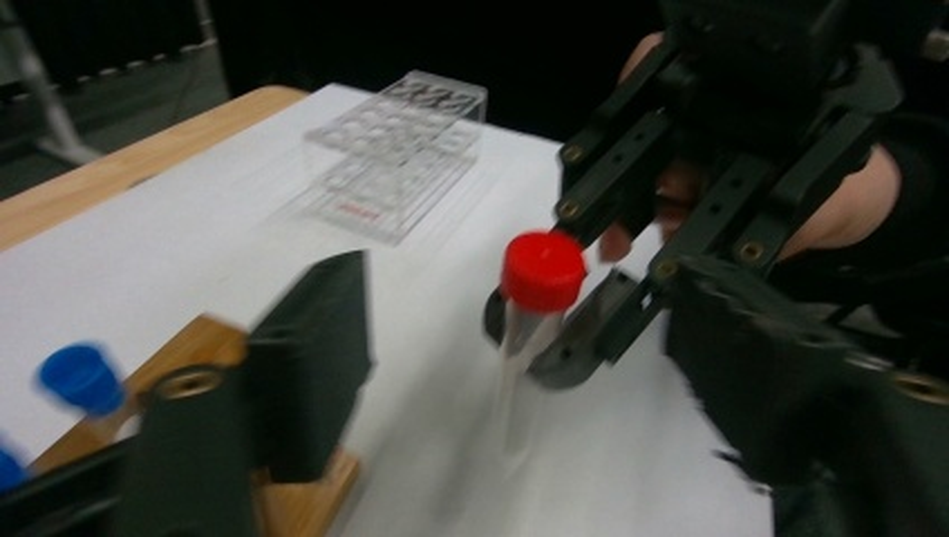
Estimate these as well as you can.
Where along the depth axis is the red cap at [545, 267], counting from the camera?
4.9 inches
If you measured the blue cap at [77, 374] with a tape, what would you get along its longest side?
0.9 inches
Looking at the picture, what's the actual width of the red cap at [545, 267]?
0.8 inches
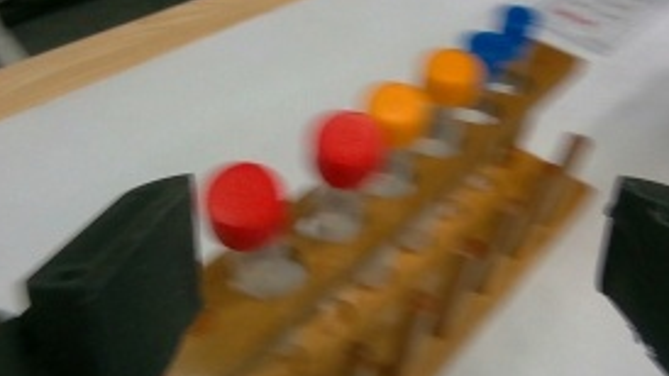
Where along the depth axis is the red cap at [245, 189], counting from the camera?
5.9 inches
